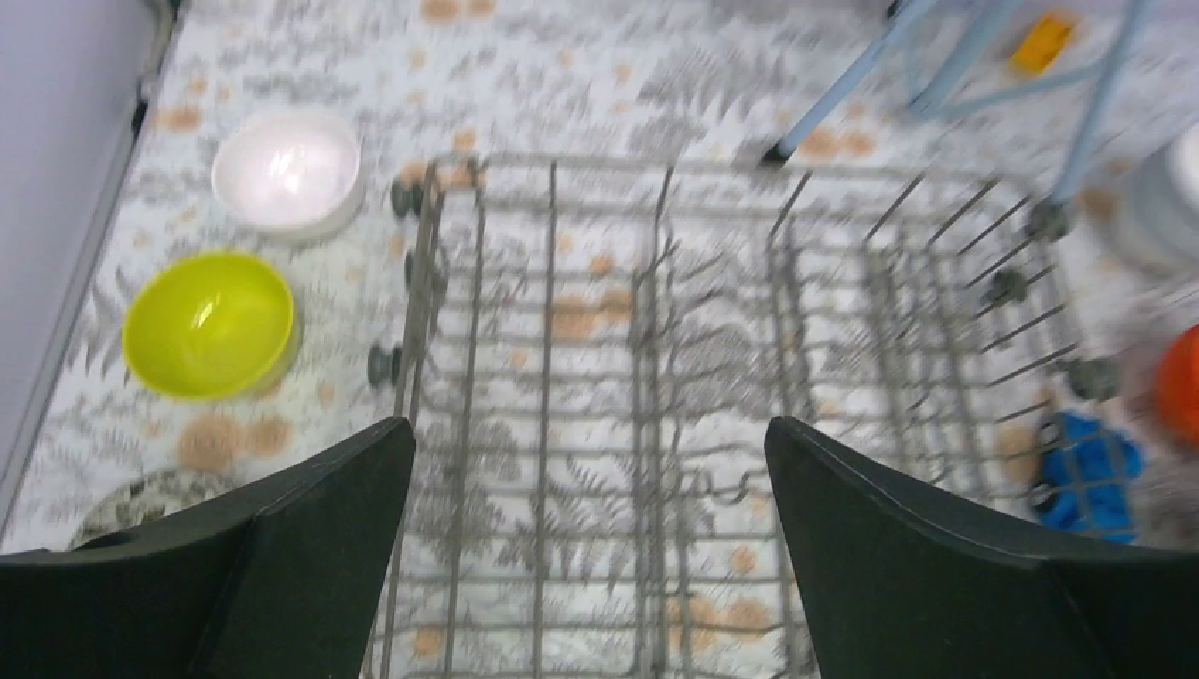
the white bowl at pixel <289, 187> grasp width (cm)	10.9
